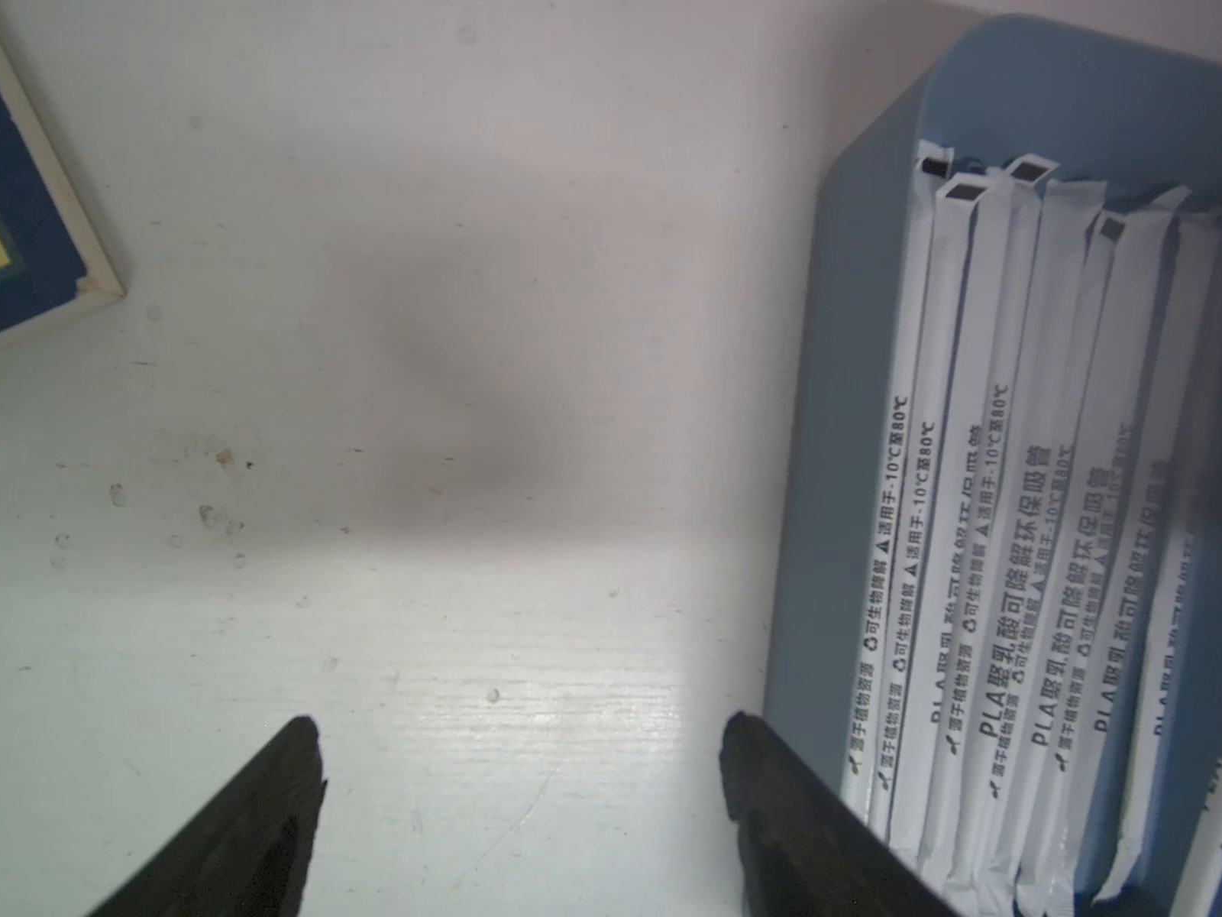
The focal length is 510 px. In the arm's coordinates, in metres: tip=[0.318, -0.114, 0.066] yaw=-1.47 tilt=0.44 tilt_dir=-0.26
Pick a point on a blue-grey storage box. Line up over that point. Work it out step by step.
Blue-grey storage box: pixel (1142, 116)
Going straight down, the gripper lands at: (505, 622)
Offset right in the image ≈ 0.177 m
Offset up in the image ≈ 0.135 m
Image right, in the arm's axes = (cos(yaw), sin(yaw)) = (cos(-1.47), sin(-1.47)) = (0.101, -0.995)
Image up, in the arm's axes = (-sin(yaw), cos(yaw)) = (0.995, 0.101)
Move = offset right · image right + offset up · image up = 0.177 · (0.101, -0.995) + 0.135 · (0.995, 0.101) = (0.152, -0.162) m
Goal = tip + move = (0.318, -0.114) + (0.152, -0.162) = (0.470, -0.276) m
Length of the move = √(0.152² + (-0.162)²) = 0.222 m
Lined up already (within 0.02 m)? 0.222 ≥ 0.02, so no
